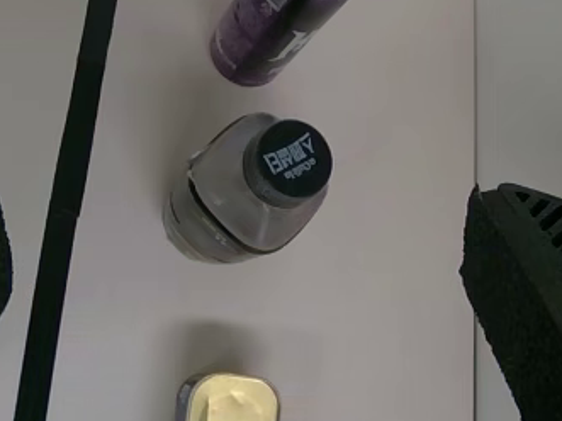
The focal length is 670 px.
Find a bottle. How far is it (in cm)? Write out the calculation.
Position in the image: (243, 197)
Edge pixels: (206, 148), (294, 237)
Apparent span = √((294 - 206)² + (237 - 148)²) = 125 px
True span ≈ 6.5 cm
Depth = focal length · true span / apparent span = 670 · 6.5 / 125 = 34.8 cm
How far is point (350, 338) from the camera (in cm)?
47.5
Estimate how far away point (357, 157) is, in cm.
51.2
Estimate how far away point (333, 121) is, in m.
0.512
